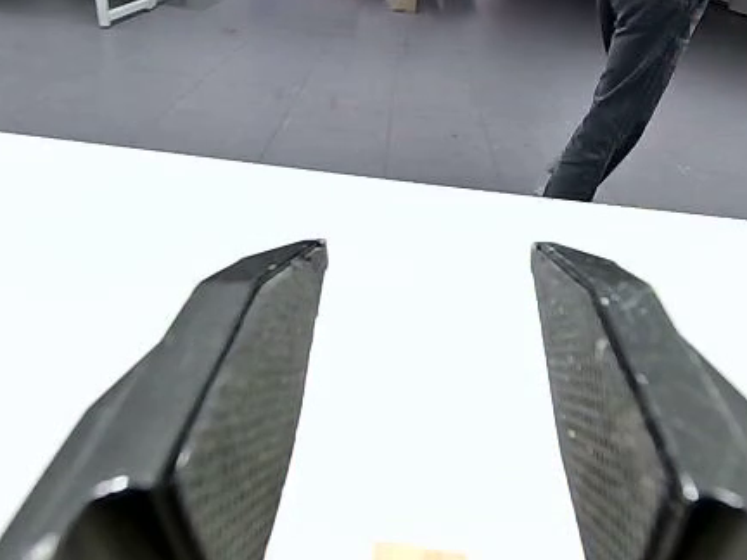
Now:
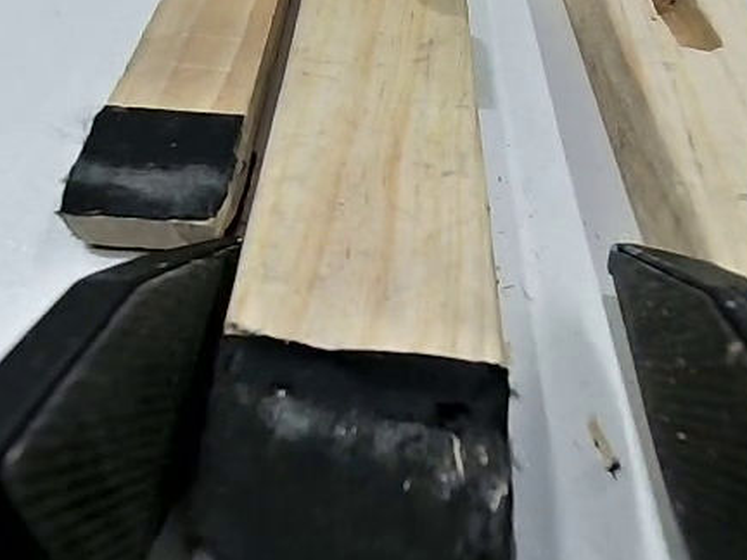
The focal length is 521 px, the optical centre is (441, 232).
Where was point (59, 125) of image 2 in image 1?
out of view
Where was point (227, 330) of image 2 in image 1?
out of view
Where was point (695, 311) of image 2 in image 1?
on the gripper
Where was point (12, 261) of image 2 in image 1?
out of view
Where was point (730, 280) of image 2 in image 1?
on the gripper
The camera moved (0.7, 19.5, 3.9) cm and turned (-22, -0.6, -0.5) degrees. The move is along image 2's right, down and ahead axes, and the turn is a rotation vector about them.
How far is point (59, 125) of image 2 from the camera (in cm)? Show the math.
Match in image 1: out of view, so can't triangulate
Estimated depth ≈ 11.4 cm
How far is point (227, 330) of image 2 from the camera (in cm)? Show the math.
Match in image 1: out of view, so can't triangulate
Estimated depth ≈ 7.0 cm
